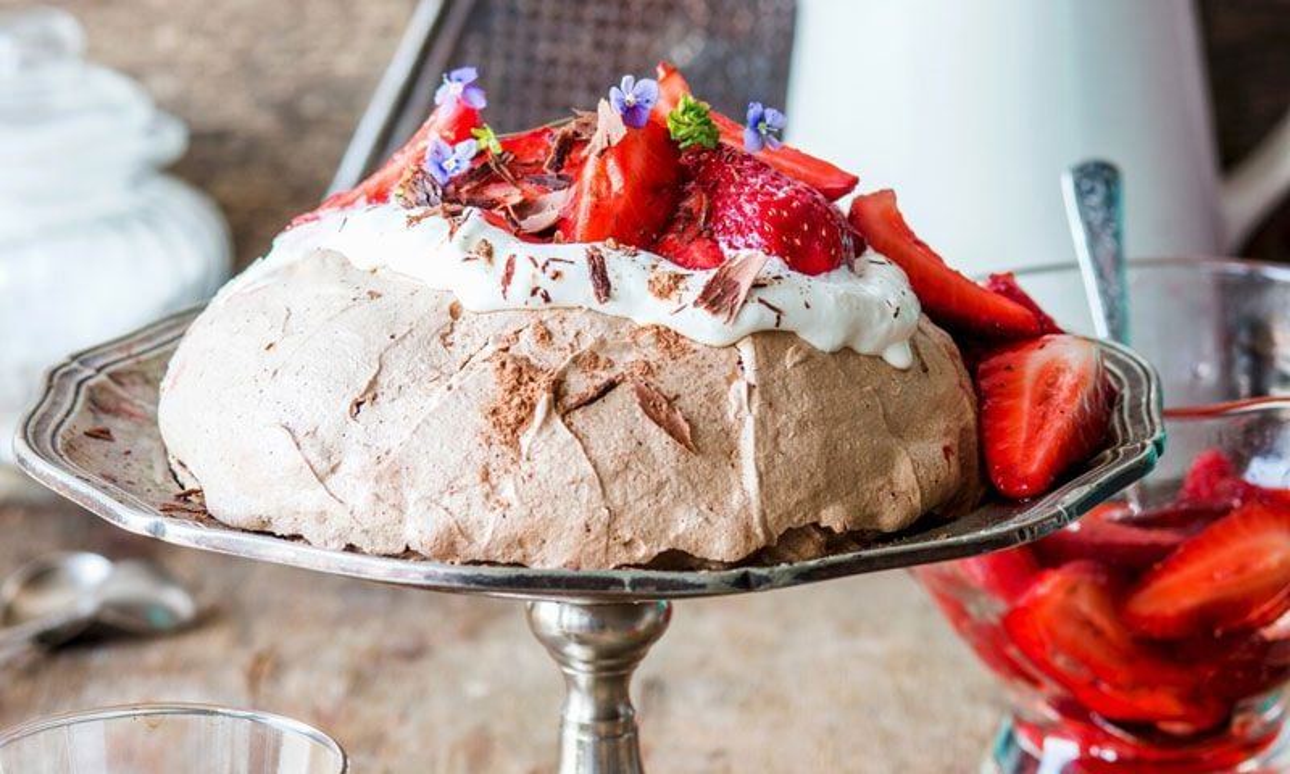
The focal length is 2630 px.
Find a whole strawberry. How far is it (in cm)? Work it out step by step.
Pixel: (765, 212)
Edges: (682, 163), (855, 255)
Apparent span = √((855 - 682)² + (255 - 163)²) = 196 px
Actual span ≈ 4.1 cm
Distance from the camera = focal length · actual span / apparent span = 2630 · 4.1 / 196 = 55.0 cm
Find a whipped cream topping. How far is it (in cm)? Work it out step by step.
Pixel: (632, 292)
Edges: (279, 239), (918, 316)
Apparent span = √((918 - 279)² + (316 - 239)²) = 644 px
Actual span ≈ 13.1 cm
Distance from the camera = focal length · actual span / apparent span = 2630 · 13.1 / 644 = 53.5 cm
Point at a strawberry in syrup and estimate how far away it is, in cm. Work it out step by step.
Pixel: (1102, 650)
Edges: (1026, 592), (1202, 726)
Apparent span = √((1202 - 1026)² + (726 - 592)²) = 221 px
Actual span ≈ 5.4 cm
Distance from the camera = focal length · actual span / apparent span = 2630 · 5.4 / 221 = 64.3 cm
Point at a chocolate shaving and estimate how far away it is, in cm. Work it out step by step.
Pixel: (731, 286)
Edges: (708, 312), (760, 253)
Apparent span = √((760 - 708)² + (312 - 253)²) = 79 px
Actual span ≈ 1.6 cm
Distance from the camera = focal length · actual span / apparent span = 2630 · 1.6 / 79 = 53.3 cm
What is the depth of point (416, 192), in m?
0.559
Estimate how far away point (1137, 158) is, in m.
0.856
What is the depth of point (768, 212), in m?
0.540
